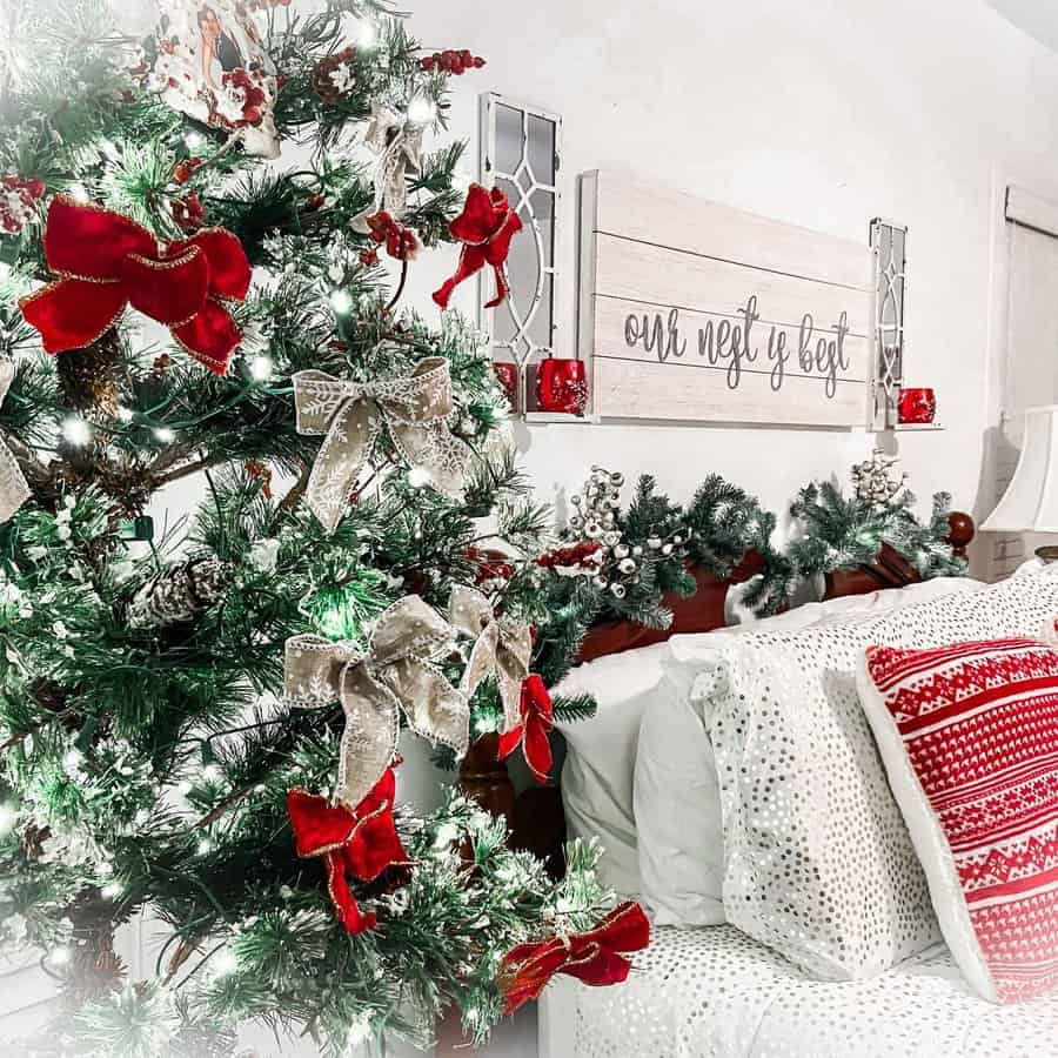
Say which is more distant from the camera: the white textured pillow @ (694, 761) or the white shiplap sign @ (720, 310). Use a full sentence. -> As for the white textured pillow @ (694, 761) and the white shiplap sign @ (720, 310), the farther away is the white shiplap sign.
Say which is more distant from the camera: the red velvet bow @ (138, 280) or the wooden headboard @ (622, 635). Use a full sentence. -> As for the red velvet bow @ (138, 280) and the wooden headboard @ (622, 635), the farther away is the wooden headboard.
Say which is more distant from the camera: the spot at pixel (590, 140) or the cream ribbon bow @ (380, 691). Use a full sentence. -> As for the spot at pixel (590, 140) and the cream ribbon bow @ (380, 691), the farther away is the spot at pixel (590, 140).
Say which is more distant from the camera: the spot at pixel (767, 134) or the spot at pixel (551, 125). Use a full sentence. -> As for the spot at pixel (767, 134) and the spot at pixel (551, 125), the farther away is the spot at pixel (767, 134).
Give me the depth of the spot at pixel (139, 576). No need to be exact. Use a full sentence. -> The spot at pixel (139, 576) appears at a camera distance of 1.7 metres.
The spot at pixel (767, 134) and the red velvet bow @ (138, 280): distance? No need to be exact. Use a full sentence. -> Going straight from the spot at pixel (767, 134) to the red velvet bow @ (138, 280) covers 2.4 metres.
